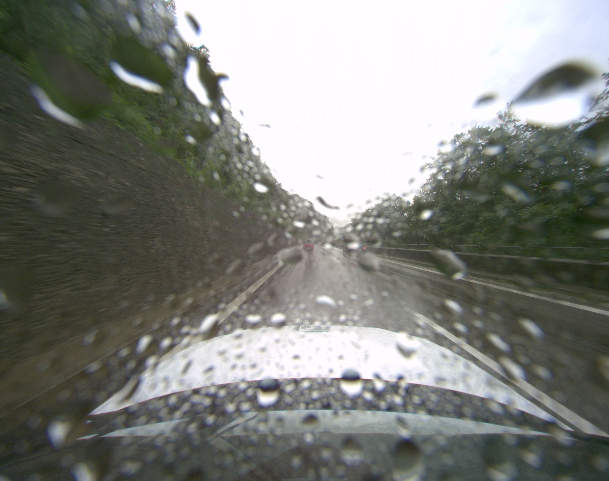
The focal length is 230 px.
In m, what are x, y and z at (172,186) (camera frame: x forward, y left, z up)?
(6.94, 4.16, 1.58)

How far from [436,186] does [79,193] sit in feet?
141

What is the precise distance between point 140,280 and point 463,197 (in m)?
39.2

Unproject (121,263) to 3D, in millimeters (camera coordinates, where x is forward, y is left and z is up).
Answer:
(4275, 3506, -454)

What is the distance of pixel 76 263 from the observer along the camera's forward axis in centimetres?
347

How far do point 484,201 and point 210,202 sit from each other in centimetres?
3346

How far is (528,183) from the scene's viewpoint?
23872 mm

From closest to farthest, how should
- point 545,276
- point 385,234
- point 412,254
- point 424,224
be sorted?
1. point 545,276
2. point 412,254
3. point 424,224
4. point 385,234

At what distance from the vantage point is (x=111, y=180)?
4742 mm

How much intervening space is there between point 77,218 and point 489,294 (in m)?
9.31

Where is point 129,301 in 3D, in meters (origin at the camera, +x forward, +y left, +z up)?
(4.13, 3.25, -1.11)

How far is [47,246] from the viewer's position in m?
3.21

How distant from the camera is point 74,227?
3612 millimetres

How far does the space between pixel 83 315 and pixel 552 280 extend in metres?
11.8

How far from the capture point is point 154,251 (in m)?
5.27

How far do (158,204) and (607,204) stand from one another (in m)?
32.3

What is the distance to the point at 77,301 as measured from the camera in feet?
11.1

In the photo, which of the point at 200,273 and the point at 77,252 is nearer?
the point at 77,252

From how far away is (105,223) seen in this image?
4.21m

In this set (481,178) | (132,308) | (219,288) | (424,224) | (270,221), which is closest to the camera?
(132,308)

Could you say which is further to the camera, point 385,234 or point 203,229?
point 385,234

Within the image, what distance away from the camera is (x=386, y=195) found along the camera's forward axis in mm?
64658

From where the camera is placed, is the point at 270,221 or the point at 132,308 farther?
the point at 270,221
